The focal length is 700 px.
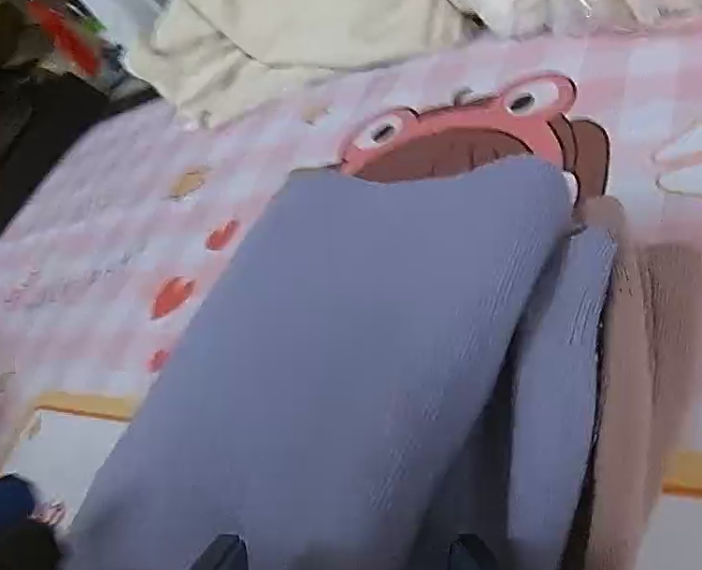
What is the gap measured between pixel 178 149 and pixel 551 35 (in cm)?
32.0

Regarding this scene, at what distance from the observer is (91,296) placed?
474 millimetres

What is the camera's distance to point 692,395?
0.198 metres

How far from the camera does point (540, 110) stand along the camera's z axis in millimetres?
336

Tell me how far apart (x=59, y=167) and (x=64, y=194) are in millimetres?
106

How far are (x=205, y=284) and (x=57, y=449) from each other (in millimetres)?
130

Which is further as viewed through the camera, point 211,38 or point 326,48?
point 211,38

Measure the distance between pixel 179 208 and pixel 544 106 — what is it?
0.264 meters

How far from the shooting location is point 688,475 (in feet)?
0.598

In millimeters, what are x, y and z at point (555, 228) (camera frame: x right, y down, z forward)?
(55, -16, 184)

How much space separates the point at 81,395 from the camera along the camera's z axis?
1.292 feet

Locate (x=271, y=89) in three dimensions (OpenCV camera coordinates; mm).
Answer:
(-59, -149, 514)

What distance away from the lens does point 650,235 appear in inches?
9.79

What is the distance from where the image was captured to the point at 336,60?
1.565 ft

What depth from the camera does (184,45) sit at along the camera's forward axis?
22.50 inches

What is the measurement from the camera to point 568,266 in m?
0.177

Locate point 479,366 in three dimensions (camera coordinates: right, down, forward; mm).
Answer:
(31, 20, 168)

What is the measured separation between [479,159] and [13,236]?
0.558m

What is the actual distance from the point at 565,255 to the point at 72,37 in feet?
2.333
